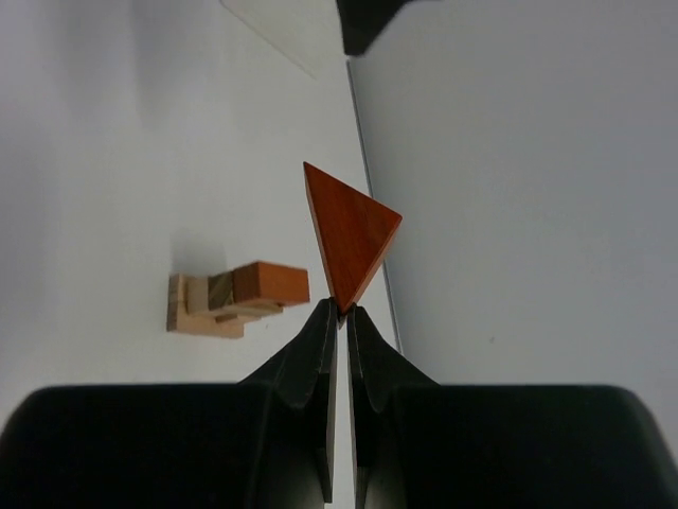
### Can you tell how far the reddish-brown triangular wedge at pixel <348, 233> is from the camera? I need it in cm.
Looking through the camera, the reddish-brown triangular wedge at pixel <348, 233> is about 14.4 centimeters away.

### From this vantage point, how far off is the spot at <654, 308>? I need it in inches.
Looking through the camera, the spot at <654, 308> is about 22.2 inches away.

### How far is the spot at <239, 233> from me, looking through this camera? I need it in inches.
Measured from the camera, the spot at <239, 233> is 17.9 inches away.

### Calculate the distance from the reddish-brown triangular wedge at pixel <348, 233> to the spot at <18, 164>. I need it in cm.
From the reddish-brown triangular wedge at pixel <348, 233> to the spot at <18, 164> it is 28.1 centimeters.

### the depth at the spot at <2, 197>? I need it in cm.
The distance between the lens and the spot at <2, 197> is 27.8 centimeters.

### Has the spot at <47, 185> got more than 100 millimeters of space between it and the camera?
yes

